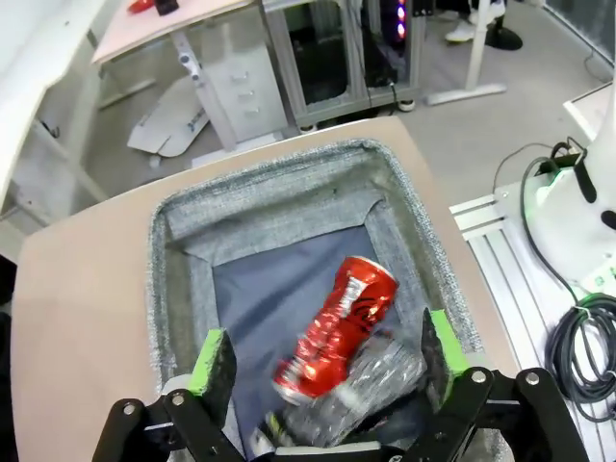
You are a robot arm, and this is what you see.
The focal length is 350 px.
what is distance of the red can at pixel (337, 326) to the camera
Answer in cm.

24.7 cm

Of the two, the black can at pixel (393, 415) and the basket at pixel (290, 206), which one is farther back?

The basket

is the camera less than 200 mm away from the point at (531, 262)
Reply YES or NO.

NO

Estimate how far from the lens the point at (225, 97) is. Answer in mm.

1414 mm

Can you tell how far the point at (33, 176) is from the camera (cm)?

143.3 cm

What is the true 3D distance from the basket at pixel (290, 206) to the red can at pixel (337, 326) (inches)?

5.2 in

